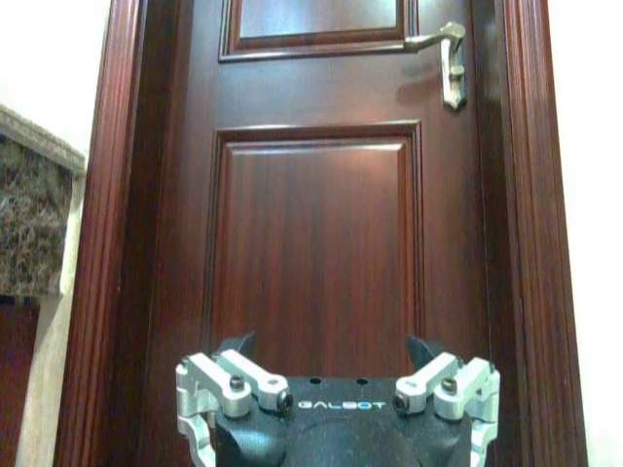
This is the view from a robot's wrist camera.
distance from camera to point column 154, row 21?
Approximately 65.4 cm
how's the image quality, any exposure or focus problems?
It's usable but a bit soft and grainy, with the white walls blown out and some glare on the glossy wood.
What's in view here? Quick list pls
A dark reddish-brown panelled door with its frame and metal handle, white walls, a mottled dark panel with a pale edge at left, and a black and silver gripper at the bottom.
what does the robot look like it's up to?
It seems to be facing a closed door, possibly about to open it, though the gripper isn't touching the handle.
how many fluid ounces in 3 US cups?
3 US cups is 24 US fluid ounces, at 8 per cup.
